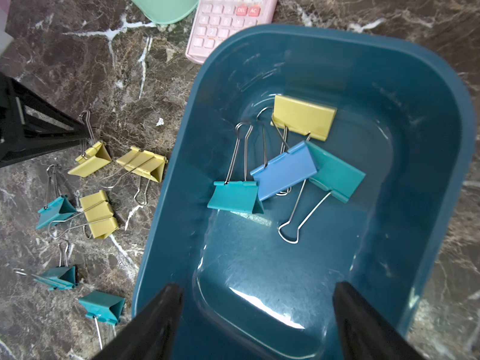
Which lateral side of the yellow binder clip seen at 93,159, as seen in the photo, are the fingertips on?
Right.
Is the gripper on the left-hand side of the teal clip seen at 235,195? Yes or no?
No.
